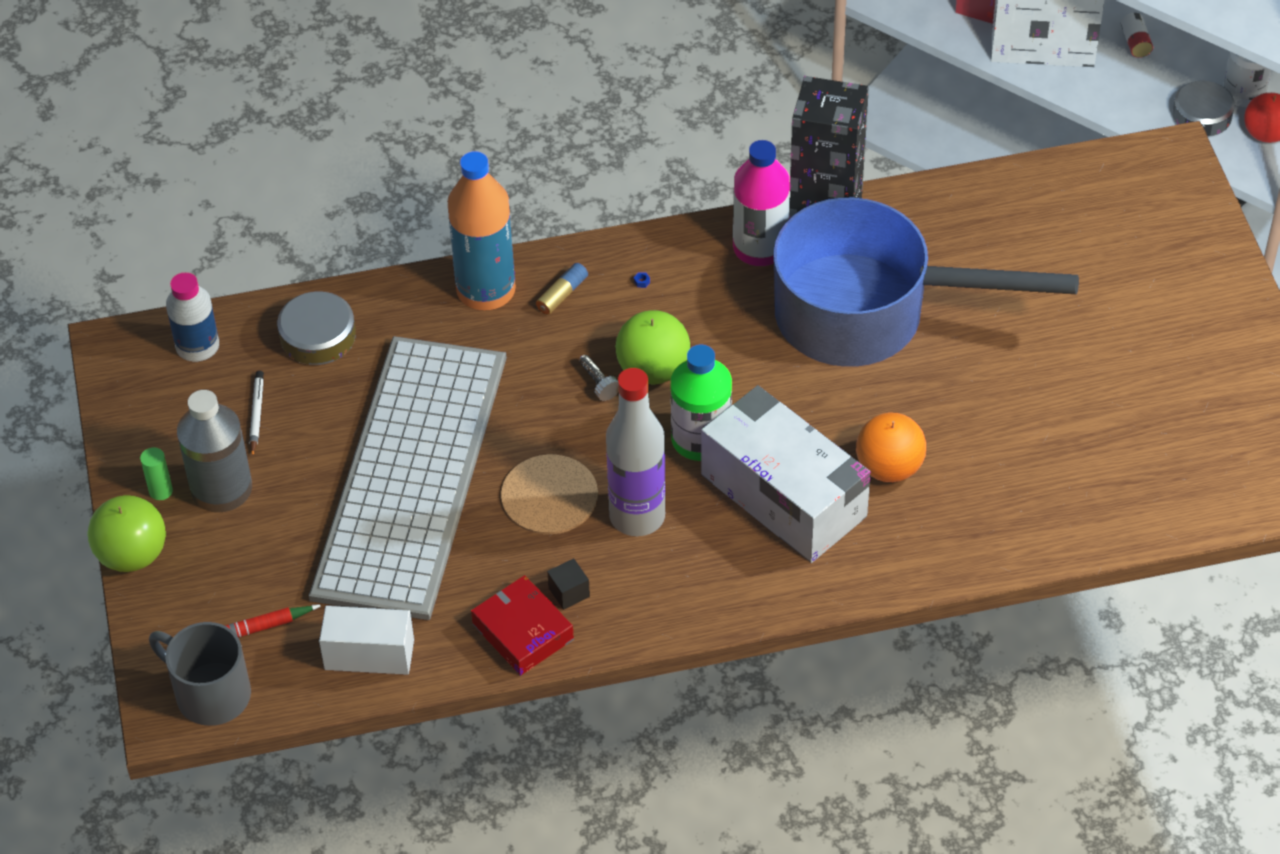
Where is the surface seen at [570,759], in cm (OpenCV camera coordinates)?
(-9.2, 44.1, 386.8)

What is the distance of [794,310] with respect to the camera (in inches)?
126.39

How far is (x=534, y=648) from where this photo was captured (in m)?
2.990

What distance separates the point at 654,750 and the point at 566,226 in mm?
940

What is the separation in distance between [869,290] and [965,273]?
0.497ft

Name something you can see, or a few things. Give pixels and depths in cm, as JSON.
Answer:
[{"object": "box", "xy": [827, 142], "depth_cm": 322.6}, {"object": "block", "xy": [568, 584], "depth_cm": 303.4}]

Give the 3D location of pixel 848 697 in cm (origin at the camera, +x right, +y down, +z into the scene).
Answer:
(28.0, 36.4, 391.9)

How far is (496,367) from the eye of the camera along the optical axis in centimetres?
323.6

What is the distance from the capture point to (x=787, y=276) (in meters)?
3.315

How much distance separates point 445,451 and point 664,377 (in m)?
0.254

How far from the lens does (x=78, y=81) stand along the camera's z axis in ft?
15.257

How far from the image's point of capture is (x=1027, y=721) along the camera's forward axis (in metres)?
3.891

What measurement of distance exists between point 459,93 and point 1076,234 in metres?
1.519

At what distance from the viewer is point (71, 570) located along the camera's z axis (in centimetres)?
406.9

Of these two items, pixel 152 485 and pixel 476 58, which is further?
pixel 476 58

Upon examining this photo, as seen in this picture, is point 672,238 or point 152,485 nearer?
point 152,485

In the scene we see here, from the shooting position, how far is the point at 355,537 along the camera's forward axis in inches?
121.80

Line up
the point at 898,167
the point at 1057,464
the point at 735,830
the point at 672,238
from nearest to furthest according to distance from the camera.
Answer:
1. the point at 1057,464
2. the point at 672,238
3. the point at 735,830
4. the point at 898,167
